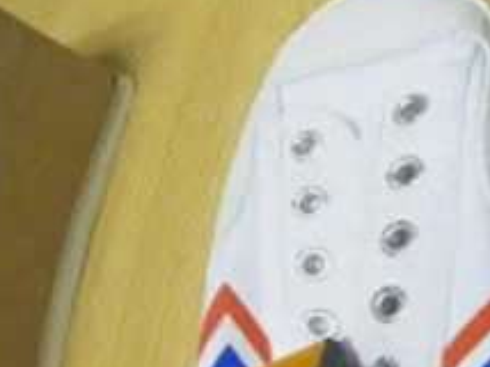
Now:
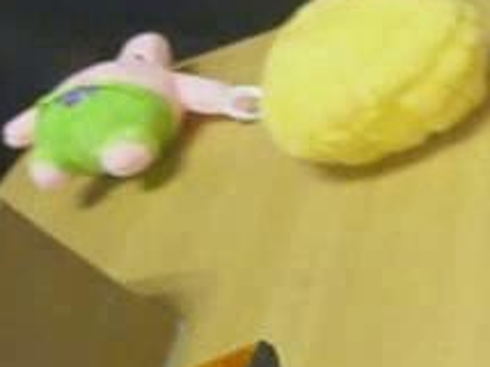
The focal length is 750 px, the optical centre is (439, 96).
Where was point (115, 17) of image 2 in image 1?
out of view
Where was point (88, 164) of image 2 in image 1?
out of view
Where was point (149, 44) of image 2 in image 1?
out of view
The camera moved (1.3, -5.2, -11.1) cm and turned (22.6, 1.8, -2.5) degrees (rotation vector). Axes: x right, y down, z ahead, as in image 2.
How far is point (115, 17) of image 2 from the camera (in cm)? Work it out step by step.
Same point in image 1: out of view, so can't triangulate
Estimated depth ≈ 90.9 cm
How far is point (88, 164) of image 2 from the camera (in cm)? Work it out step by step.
Same point in image 1: out of view, so can't triangulate
Estimated depth ≈ 54.0 cm
